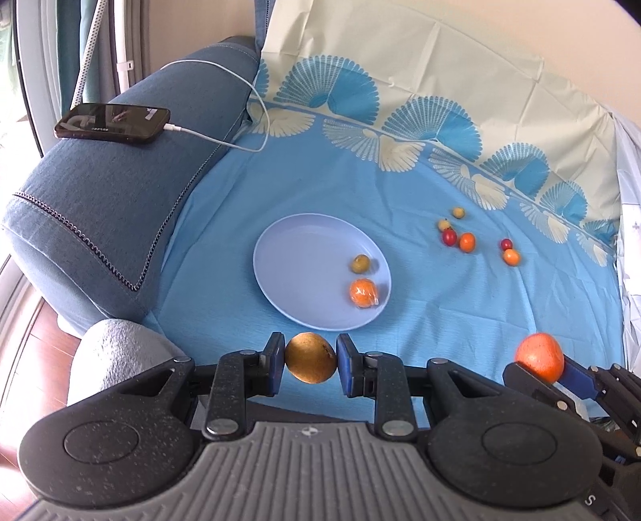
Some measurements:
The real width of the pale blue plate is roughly 20 cm.
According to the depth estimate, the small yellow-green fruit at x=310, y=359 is 13 cm from the camera.
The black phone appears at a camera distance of 28 cm.
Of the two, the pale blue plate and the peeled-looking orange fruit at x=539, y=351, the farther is the pale blue plate.
